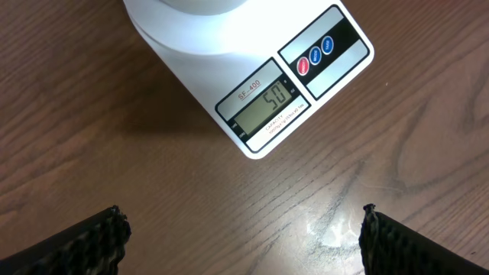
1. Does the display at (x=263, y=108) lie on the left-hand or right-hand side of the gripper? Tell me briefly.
I'm going with right.
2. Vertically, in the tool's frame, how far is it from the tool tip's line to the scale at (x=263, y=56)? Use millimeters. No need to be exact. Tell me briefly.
41 millimetres up in the wrist view.
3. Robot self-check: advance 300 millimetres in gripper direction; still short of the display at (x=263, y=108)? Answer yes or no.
No.
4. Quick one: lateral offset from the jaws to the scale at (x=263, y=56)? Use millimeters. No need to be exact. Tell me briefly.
Should be 16 millimetres right.
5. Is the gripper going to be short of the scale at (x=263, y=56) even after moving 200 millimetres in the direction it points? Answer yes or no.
No.
